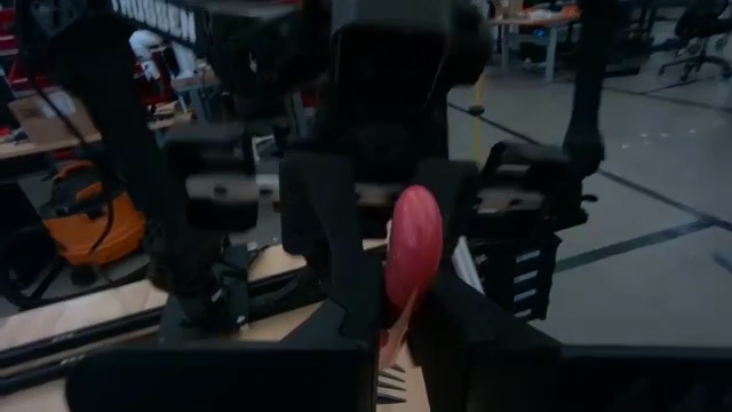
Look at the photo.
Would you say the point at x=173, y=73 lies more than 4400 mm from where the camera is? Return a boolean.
False

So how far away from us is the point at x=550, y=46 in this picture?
4490 mm.

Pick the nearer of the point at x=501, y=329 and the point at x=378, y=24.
The point at x=501, y=329.

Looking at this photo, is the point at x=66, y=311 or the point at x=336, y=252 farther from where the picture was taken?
The point at x=66, y=311.

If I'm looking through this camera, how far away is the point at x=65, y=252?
2154 mm.

